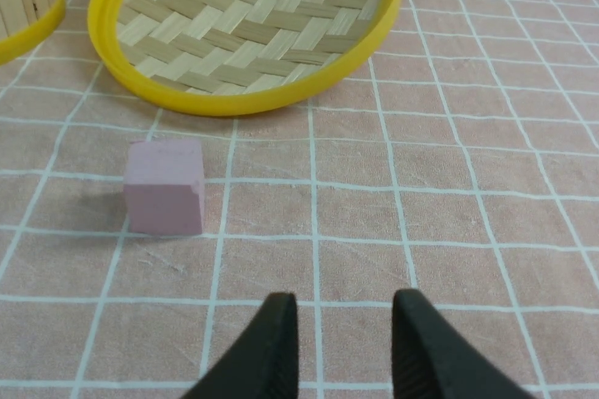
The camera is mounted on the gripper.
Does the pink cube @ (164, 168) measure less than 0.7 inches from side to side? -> no
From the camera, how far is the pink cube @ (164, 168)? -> 10.4 inches
